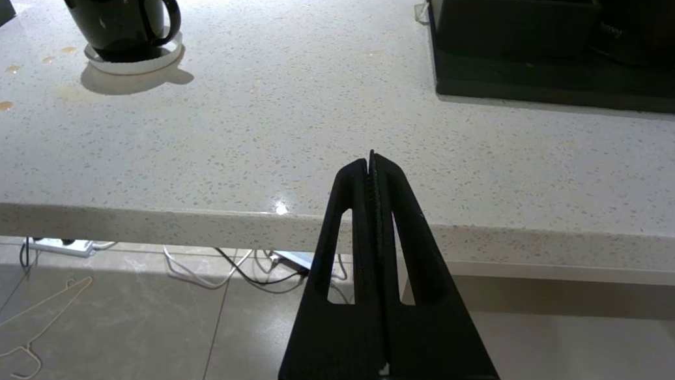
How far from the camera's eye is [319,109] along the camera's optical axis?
1.157 ft

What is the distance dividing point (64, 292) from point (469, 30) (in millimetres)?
1297

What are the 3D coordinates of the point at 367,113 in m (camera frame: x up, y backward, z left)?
(0.064, -0.352, -0.025)

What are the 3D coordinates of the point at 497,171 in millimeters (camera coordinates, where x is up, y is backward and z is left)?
(14, -318, -120)

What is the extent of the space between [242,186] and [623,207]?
0.897 feet

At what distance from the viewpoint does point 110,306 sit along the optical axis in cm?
117.2

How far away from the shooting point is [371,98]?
0.370m

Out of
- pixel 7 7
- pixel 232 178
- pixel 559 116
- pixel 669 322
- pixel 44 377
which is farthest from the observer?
pixel 44 377

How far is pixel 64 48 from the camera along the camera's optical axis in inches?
17.03

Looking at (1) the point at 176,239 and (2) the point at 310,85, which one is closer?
(1) the point at 176,239

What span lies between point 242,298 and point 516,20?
1025 mm

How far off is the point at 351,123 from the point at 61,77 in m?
0.279

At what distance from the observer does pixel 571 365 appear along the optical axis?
0.601m

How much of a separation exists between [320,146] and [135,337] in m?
1.041

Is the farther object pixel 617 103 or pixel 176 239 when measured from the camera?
pixel 617 103

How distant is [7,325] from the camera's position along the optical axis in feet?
3.812

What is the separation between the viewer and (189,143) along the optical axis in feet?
1.045

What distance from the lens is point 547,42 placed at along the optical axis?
433 millimetres

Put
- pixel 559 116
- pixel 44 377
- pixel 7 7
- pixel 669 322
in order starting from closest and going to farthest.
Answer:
pixel 559 116, pixel 7 7, pixel 669 322, pixel 44 377

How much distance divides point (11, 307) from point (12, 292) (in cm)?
4.4

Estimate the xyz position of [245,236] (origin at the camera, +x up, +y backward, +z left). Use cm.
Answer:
(-3.1, -28.6, 6.3)

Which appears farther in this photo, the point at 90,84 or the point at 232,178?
the point at 90,84

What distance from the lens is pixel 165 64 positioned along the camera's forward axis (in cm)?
40.1
